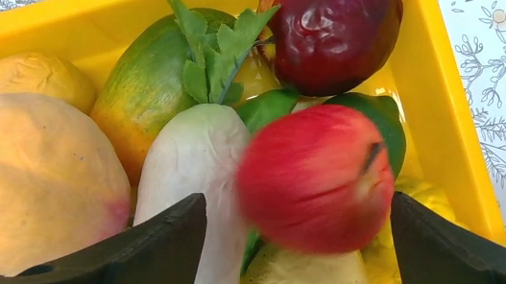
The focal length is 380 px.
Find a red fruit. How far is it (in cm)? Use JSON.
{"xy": [315, 177], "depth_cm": 15.3}
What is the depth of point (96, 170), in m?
0.161
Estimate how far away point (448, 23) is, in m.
0.278
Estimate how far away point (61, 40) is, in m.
0.207
